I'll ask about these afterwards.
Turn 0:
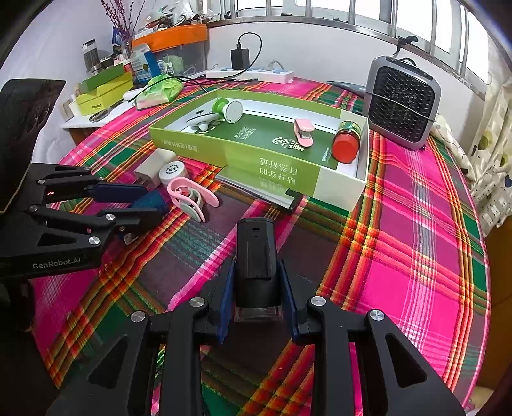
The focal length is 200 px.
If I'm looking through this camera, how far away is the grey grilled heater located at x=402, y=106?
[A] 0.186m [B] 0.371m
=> [A] 0.186m
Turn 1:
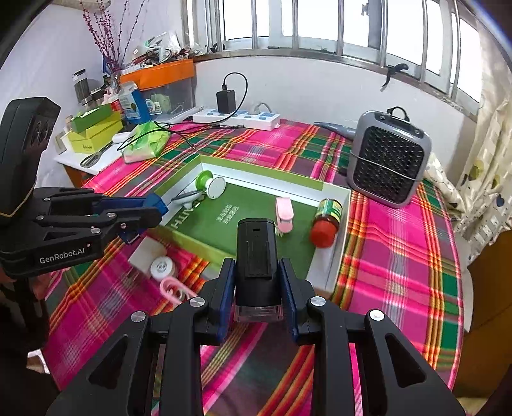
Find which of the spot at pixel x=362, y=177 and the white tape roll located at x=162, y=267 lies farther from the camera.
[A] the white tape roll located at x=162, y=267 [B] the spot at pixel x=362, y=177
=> [B] the spot at pixel x=362, y=177
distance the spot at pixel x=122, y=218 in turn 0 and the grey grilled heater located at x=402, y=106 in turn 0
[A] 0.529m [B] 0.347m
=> [B] 0.347m
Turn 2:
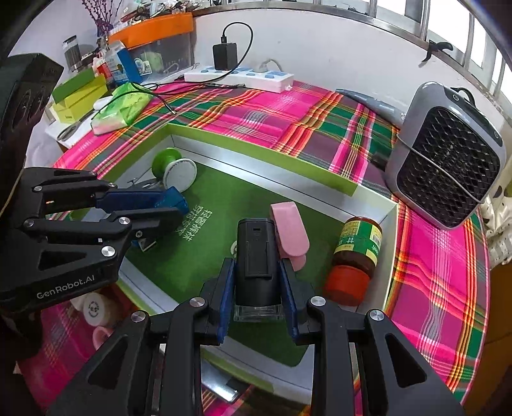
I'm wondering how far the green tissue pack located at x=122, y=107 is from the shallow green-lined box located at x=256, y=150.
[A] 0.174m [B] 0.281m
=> [B] 0.281m
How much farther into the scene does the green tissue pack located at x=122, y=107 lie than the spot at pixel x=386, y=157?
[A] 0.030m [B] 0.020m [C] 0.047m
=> [C] 0.047m
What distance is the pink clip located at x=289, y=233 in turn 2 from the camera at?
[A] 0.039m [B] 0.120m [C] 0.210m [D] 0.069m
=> [B] 0.120m
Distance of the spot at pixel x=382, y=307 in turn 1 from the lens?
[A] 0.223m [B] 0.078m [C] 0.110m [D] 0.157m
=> [D] 0.157m
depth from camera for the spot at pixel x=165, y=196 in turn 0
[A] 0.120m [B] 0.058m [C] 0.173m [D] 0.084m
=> [C] 0.173m
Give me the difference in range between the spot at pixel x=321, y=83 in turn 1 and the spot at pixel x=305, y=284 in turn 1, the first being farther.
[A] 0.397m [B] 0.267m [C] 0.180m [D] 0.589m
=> [A] 0.397m
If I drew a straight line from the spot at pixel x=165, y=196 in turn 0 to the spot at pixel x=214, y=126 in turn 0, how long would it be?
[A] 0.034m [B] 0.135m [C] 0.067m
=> [B] 0.135m
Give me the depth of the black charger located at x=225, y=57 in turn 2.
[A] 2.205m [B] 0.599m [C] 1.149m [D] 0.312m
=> [D] 0.312m
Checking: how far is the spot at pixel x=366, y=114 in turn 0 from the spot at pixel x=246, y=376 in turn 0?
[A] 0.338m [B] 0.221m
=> [A] 0.338m
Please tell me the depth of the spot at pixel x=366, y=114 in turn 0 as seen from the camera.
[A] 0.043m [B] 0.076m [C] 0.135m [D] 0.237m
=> [D] 0.237m
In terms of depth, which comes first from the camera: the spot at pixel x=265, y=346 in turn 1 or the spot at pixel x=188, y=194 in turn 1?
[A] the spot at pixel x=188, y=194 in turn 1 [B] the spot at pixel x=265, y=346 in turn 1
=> [B] the spot at pixel x=265, y=346 in turn 1
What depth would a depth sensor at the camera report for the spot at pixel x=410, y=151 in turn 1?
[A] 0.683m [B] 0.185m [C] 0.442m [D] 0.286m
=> [B] 0.185m
